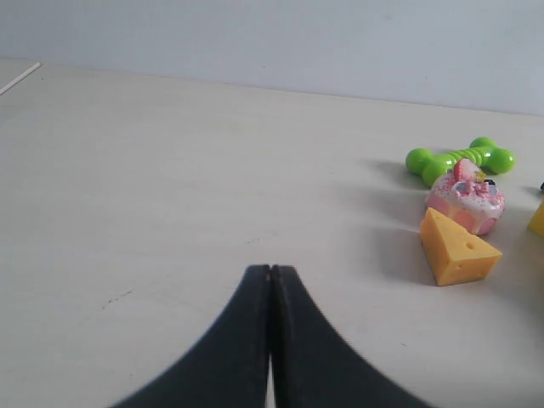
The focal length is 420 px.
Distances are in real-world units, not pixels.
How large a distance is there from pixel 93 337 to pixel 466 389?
25.3 cm

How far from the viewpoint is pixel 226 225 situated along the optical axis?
0.395 metres

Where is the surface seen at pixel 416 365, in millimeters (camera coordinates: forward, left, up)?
(289, -100, -124)

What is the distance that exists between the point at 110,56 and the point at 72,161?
277mm

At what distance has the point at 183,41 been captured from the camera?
649 millimetres

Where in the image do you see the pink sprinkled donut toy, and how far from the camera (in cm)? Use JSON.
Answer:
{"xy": [465, 198], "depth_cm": 38.2}

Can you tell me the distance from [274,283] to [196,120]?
1.616 feet

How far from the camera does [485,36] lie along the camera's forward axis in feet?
1.996

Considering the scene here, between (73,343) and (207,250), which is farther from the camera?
(207,250)

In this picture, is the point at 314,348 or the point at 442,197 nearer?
the point at 314,348

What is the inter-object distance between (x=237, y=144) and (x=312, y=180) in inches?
4.47

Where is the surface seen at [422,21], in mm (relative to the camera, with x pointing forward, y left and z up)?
(602, -216, 233)

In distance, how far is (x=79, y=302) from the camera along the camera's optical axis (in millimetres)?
316

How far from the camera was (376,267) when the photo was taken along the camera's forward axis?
1.191 feet

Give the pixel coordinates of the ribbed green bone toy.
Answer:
(459, 158)

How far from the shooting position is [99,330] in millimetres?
298

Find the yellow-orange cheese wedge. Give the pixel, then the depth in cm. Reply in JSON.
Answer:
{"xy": [458, 248], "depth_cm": 33.7}

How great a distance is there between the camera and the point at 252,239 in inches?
15.06

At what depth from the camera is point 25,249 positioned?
14.07 inches

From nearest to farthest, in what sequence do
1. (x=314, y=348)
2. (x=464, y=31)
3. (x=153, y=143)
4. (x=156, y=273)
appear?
(x=314, y=348), (x=156, y=273), (x=153, y=143), (x=464, y=31)
